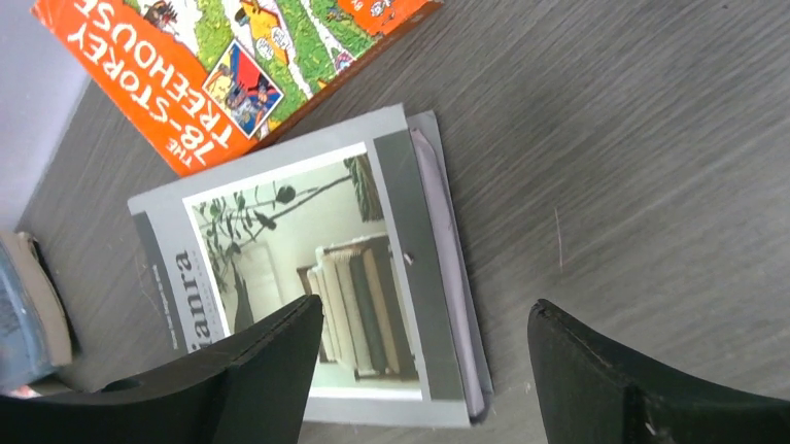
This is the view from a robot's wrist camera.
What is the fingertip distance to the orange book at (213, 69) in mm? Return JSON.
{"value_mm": 193}

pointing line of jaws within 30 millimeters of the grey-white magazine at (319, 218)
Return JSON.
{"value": false}

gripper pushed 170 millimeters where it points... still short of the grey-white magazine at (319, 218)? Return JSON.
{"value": false}

